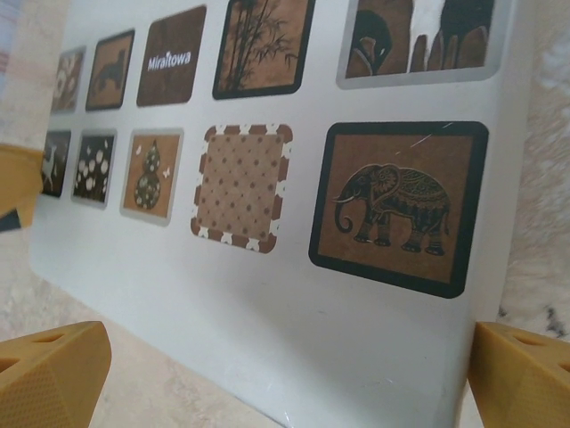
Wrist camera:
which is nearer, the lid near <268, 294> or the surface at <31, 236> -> The lid near <268, 294>.
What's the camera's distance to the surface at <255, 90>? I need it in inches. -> 4.7 in.
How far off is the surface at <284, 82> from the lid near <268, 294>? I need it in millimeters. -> 68 mm.
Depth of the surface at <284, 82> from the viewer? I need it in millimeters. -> 113 mm.
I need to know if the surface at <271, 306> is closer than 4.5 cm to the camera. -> Nope.
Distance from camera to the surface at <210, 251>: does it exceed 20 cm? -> Nope.
